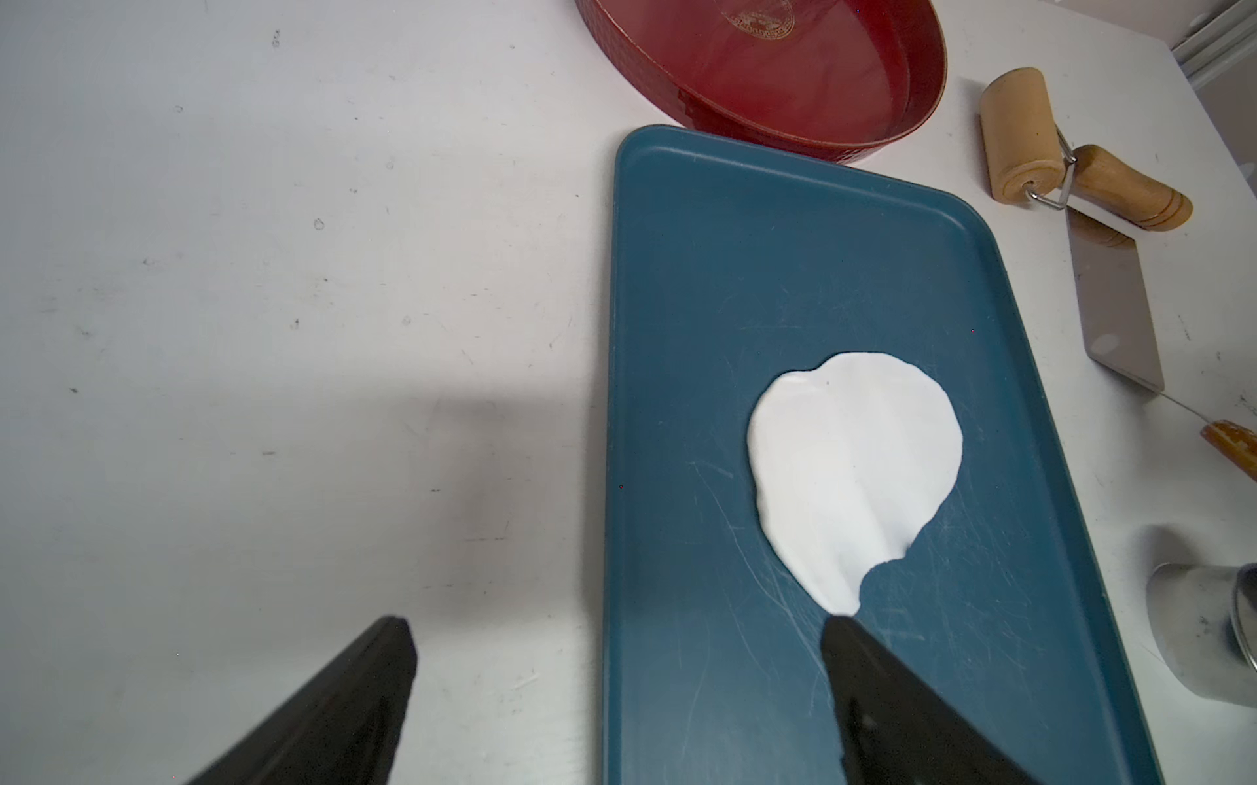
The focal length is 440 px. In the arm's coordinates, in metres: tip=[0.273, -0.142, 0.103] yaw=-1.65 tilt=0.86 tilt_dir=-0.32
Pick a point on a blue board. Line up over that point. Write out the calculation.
Blue board: at (748, 239)
Going straight down, the gripper lands at: (562, 599)
Error right in the picture ≈ 0.101 m
Error up in the picture ≈ 0.179 m
Picture right, in the arm's axes = (cos(yaw), sin(yaw)) = (cos(-1.65), sin(-1.65)) = (-0.079, -0.997)
Picture up, in the arm's axes = (-sin(yaw), cos(yaw)) = (0.997, -0.079)
Move = error right · picture right + error up · picture up = 0.101 · (-0.079, -0.997) + 0.179 · (0.997, -0.079) = (0.170, -0.115) m
Goal = tip + move = (0.273, -0.142) + (0.170, -0.115) = (0.443, -0.257) m
Length of the move = √(0.170² + (-0.115)²) = 0.205 m
Lined up already (within 0.02 m)? 0.205 ≥ 0.02, so no
